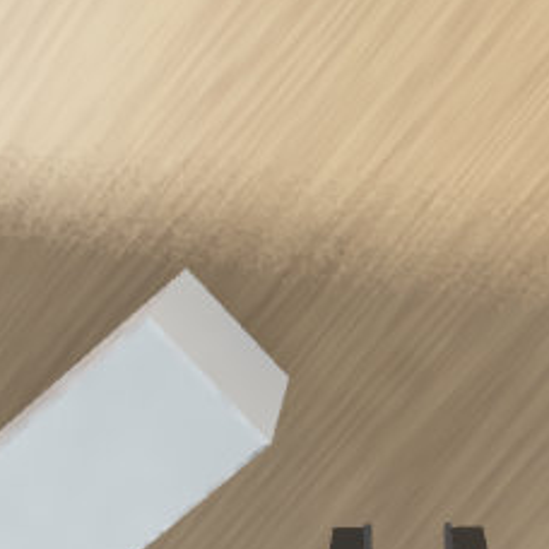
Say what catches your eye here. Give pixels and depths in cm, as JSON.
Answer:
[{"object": "block", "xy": [61, 497], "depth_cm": 17.1}]

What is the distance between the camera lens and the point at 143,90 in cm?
18.6

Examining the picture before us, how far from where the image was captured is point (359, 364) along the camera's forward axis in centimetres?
19.5

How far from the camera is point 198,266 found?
7.61 inches

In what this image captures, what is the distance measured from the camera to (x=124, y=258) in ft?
0.639

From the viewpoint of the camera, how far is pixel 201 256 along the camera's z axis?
19.3cm
